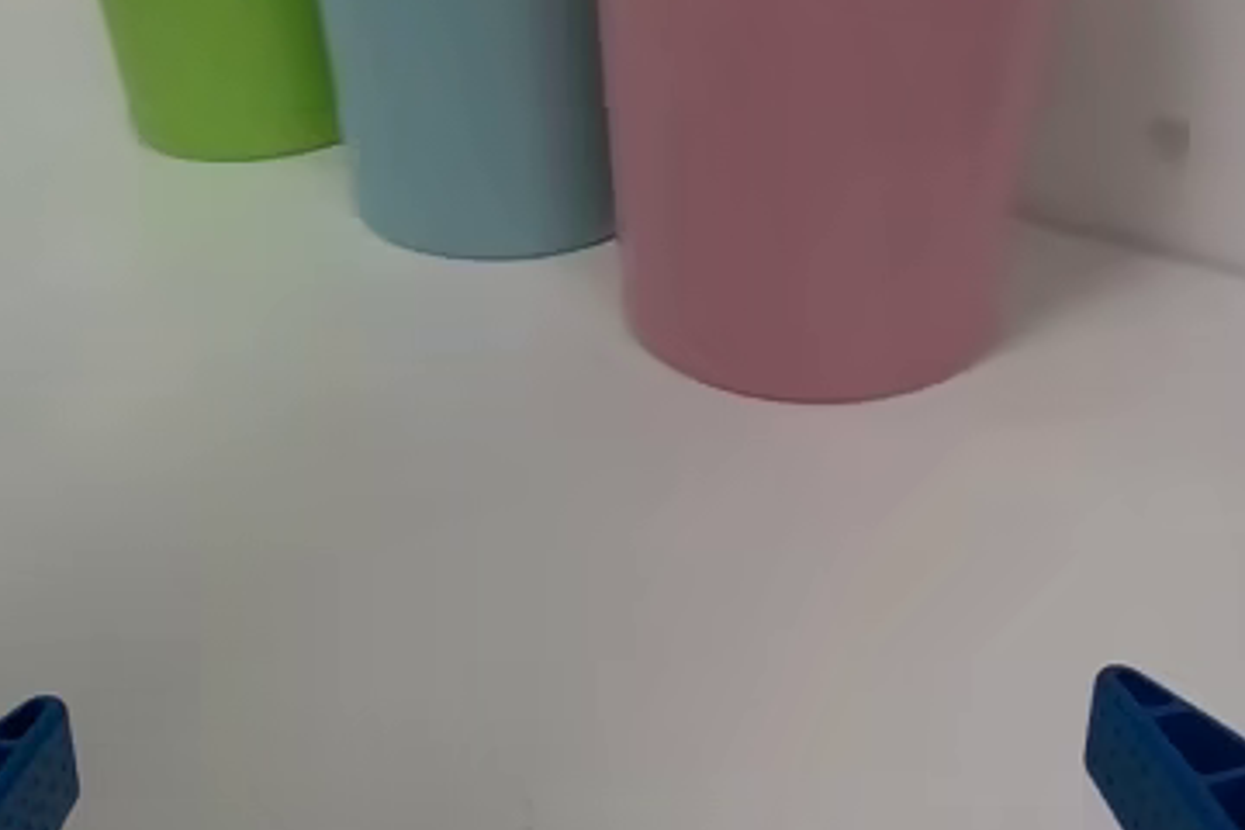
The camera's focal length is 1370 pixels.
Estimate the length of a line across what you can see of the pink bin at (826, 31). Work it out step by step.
Physical size ~ 14.6 cm
Opposite edges: (603, 31), (1046, 31)
Size in the image = 1046 - 603 = 443 px
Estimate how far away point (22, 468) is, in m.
0.48
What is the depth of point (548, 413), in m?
0.49
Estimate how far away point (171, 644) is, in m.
0.40
